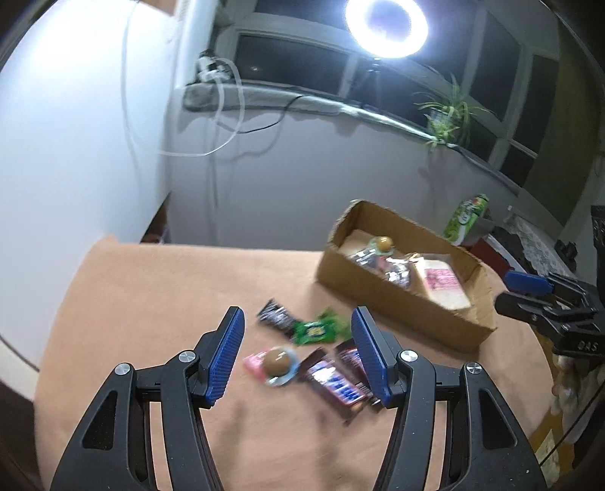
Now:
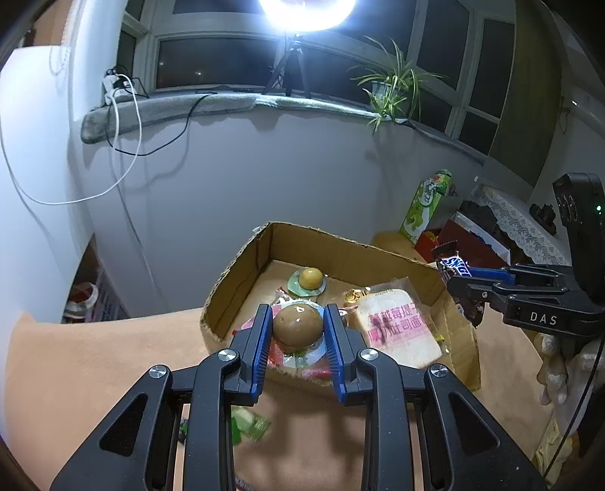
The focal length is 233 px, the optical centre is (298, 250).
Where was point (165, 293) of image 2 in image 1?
hidden
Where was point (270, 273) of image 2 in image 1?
[354, 236]
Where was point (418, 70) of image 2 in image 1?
[471, 101]
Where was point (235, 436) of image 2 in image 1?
[333, 335]
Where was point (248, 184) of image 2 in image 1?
[322, 176]
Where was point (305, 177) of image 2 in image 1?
[368, 180]
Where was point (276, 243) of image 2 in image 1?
[362, 216]
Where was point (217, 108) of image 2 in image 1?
[310, 108]
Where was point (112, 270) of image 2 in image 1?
[177, 229]
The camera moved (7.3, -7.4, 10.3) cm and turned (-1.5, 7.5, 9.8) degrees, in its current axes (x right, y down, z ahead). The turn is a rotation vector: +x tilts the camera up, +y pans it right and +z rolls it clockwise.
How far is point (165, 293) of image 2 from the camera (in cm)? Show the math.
Same point in image 1: hidden, so can't triangulate
Estimated depth: about 69.9 cm
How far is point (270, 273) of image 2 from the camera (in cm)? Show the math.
Same point in image 1: (354, 236)
Lens distortion: small
Corrected for the turn = (354, 236) rotated by (1.5, -7.5, -9.8) degrees = (319, 224)
Shift in x = 319 - 270 = 49 px
Pixels from centre = 319 - 298 = 21 px
Depth = (focal length * move right - pixels from centre * move ahead) / shift = (233 * 7.3 - 21 * 10.3) / 49 = (1700.9 - 216.3) / 49 = 1484.6 / 49 = 30.3 cm
